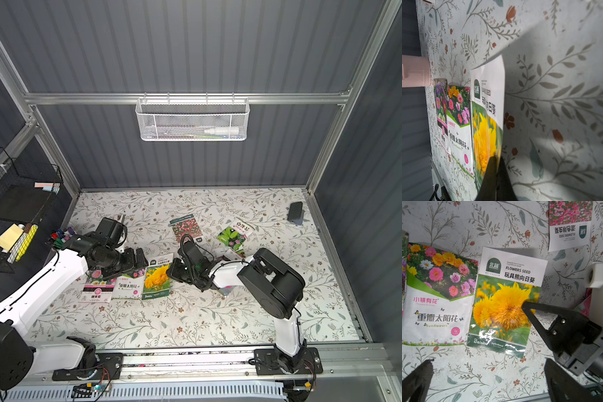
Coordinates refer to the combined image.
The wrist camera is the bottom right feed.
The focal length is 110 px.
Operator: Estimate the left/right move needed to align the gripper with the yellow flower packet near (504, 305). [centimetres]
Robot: Right: 3.4 cm.
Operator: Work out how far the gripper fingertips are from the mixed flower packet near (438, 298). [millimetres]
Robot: 131 mm.
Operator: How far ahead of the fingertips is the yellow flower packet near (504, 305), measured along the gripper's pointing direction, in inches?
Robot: 4.6 in.
